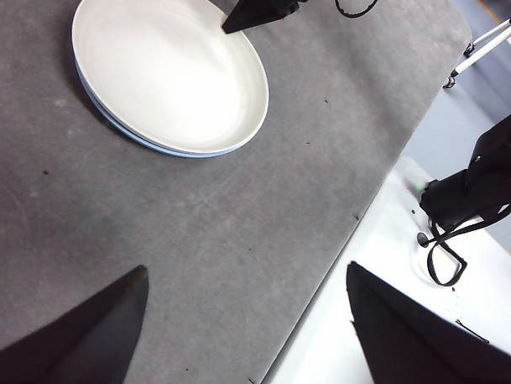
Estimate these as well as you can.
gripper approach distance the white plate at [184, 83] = 32 centimetres
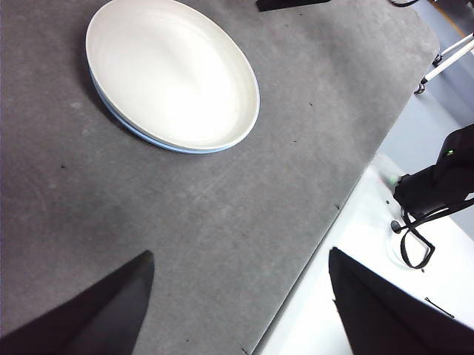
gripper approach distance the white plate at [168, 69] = 32 centimetres
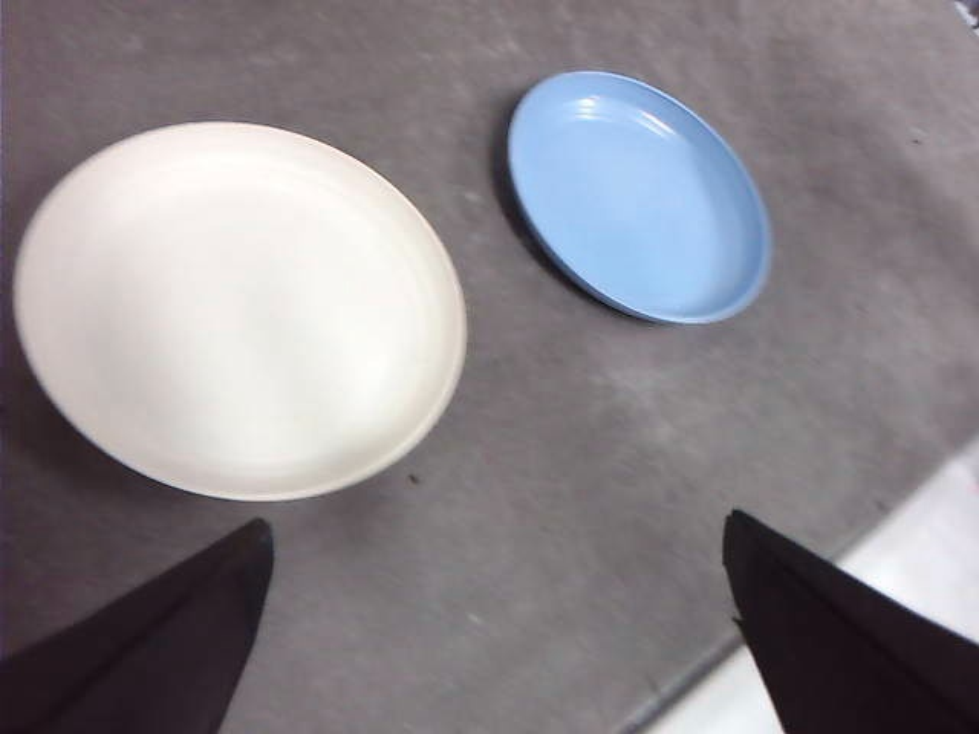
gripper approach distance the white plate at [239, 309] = 23 centimetres
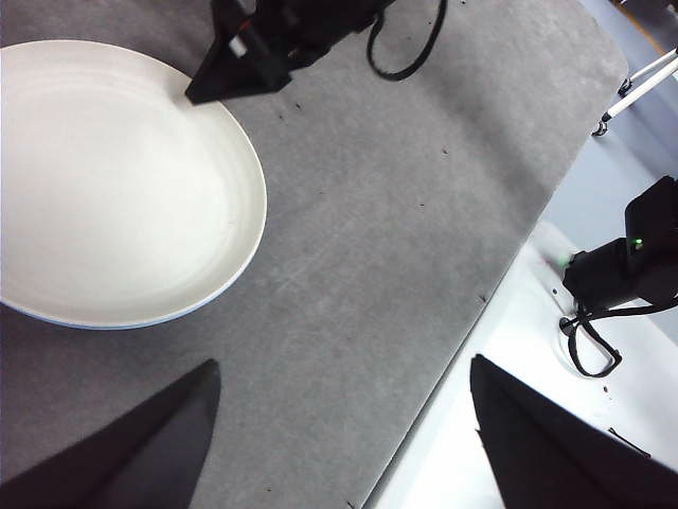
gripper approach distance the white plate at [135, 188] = 22 centimetres
